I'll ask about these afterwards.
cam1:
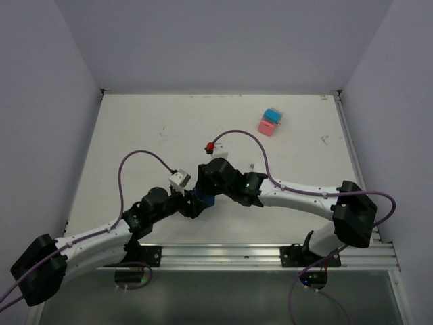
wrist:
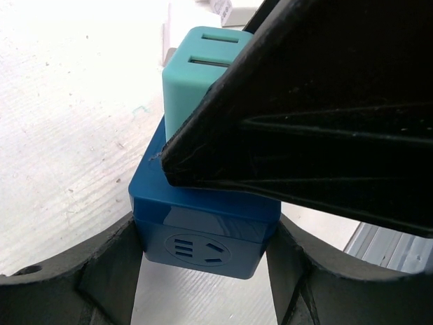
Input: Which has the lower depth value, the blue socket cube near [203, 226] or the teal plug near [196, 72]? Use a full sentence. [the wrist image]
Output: When the blue socket cube near [203, 226] and the teal plug near [196, 72] are compared by distance to the camera, the closer is the teal plug.
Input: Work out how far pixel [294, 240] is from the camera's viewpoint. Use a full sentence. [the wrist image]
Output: The camera sees pixel [294, 240] at a depth of 3.7 inches.
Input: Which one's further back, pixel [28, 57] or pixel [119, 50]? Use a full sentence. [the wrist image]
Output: Of pixel [28, 57] and pixel [119, 50], the more distant from the viewpoint is pixel [119, 50].
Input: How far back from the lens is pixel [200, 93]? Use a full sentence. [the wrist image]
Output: The distance between the camera and pixel [200, 93] comes out to 3.0 inches.
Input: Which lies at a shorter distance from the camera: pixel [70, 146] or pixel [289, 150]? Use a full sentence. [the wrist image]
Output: Of pixel [70, 146] and pixel [289, 150], the one in front from the camera's view is pixel [289, 150].
